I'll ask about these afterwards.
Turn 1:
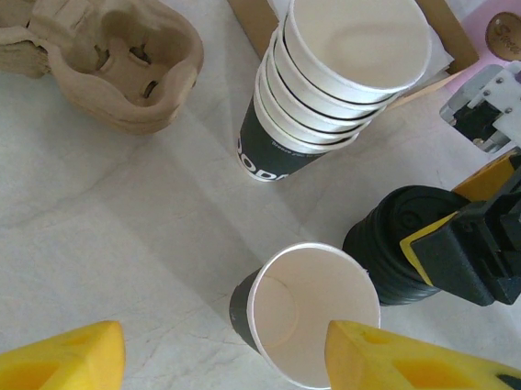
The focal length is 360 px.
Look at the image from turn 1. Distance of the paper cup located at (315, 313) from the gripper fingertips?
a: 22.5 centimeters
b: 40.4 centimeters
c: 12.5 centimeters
a: 22.5 centimeters
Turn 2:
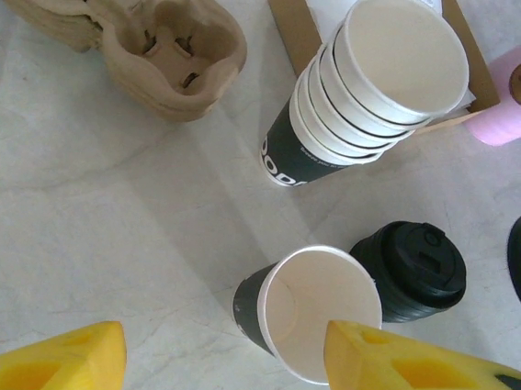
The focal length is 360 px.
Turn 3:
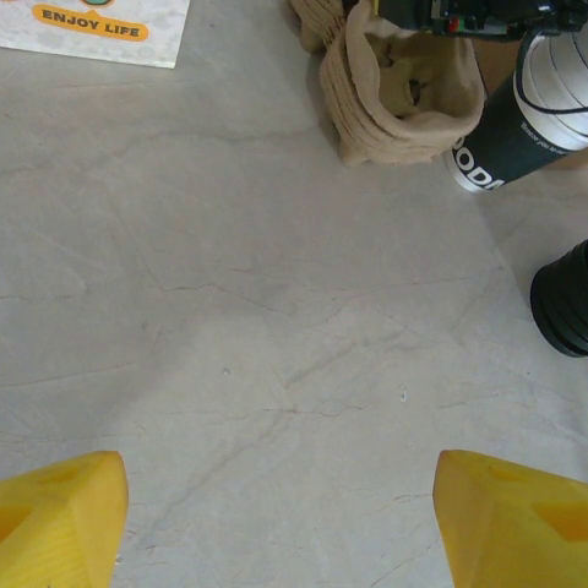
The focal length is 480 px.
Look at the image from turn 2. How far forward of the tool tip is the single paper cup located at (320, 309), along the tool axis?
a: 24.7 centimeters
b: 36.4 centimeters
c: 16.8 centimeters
c: 16.8 centimeters
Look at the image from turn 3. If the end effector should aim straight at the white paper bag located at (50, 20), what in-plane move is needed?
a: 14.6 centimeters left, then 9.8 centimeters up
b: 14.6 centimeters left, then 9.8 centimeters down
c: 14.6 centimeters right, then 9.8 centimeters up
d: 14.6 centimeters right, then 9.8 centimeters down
a: 14.6 centimeters left, then 9.8 centimeters up
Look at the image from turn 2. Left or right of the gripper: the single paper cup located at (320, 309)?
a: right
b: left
a: right
